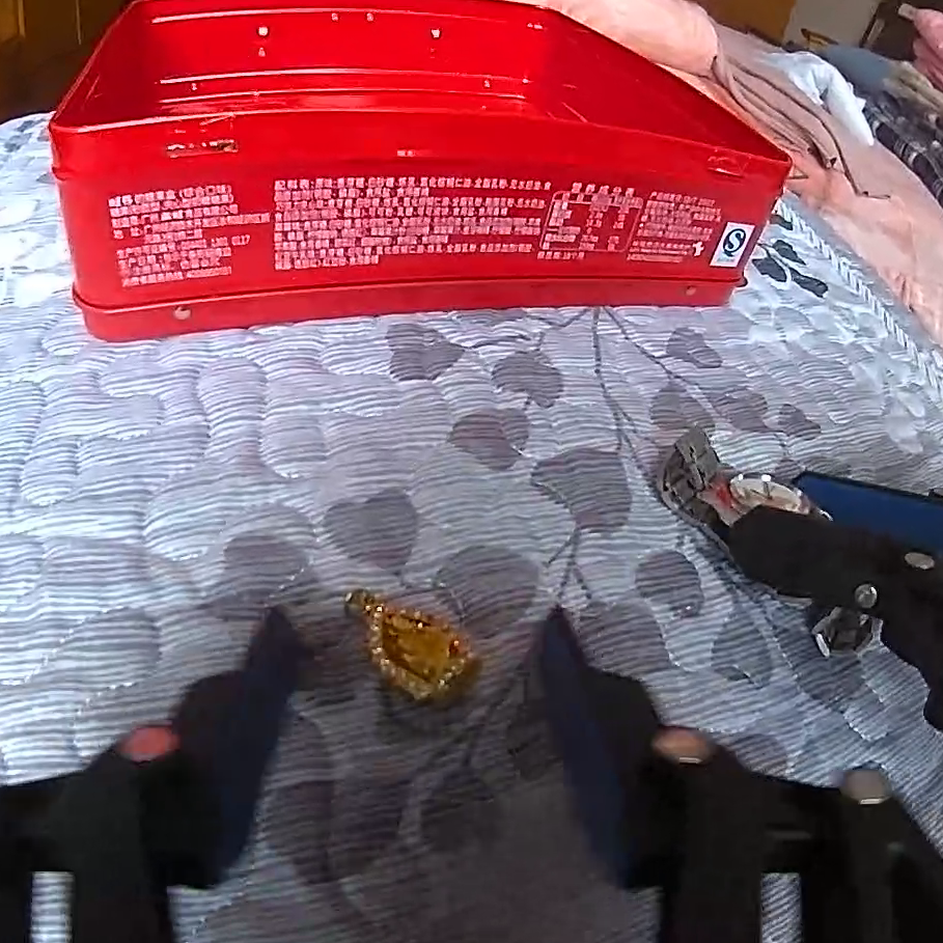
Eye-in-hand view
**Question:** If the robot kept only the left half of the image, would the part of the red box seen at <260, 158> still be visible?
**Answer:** yes

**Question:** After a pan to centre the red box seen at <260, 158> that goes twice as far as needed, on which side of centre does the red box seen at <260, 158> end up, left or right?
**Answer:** right

